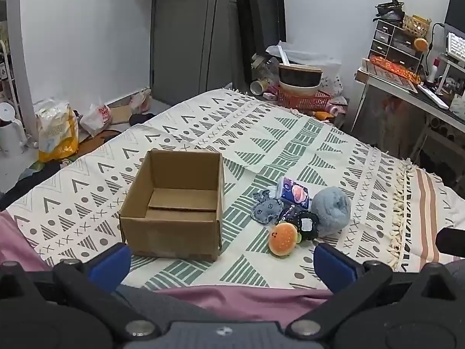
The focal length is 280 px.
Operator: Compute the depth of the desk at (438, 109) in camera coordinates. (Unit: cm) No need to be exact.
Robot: 65 centimeters
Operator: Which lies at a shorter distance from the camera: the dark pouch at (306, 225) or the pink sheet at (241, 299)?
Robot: the pink sheet
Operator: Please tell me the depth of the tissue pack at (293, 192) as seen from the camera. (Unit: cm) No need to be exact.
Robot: 55 centimeters
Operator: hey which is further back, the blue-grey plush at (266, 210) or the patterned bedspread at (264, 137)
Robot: the patterned bedspread
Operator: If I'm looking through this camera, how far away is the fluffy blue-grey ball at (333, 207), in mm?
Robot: 494 millimeters
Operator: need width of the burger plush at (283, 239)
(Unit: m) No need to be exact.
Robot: 0.06 meters
